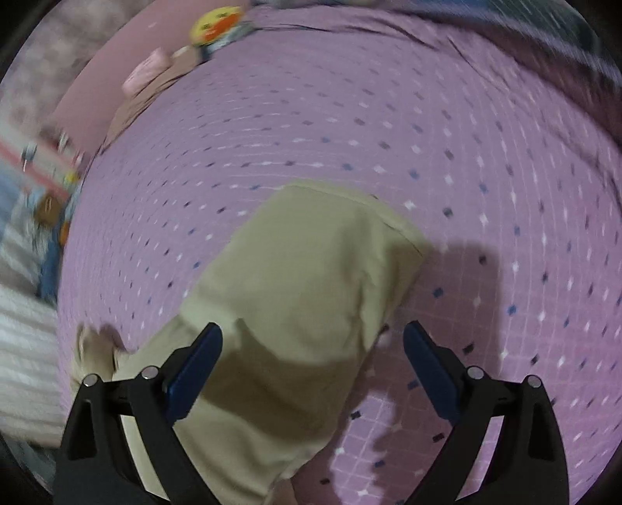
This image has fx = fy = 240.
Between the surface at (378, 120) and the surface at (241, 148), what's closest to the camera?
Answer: The surface at (378, 120)
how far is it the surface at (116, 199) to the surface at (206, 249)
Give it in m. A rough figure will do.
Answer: 0.48 m
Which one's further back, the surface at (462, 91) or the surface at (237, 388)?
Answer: The surface at (462, 91)
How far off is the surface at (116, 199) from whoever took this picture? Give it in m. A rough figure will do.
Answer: 0.47 m
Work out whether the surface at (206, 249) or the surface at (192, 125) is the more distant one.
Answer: The surface at (192, 125)
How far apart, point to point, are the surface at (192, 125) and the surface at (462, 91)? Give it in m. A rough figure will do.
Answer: 0.52 m
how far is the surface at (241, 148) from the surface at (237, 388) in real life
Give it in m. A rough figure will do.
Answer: 0.31 m
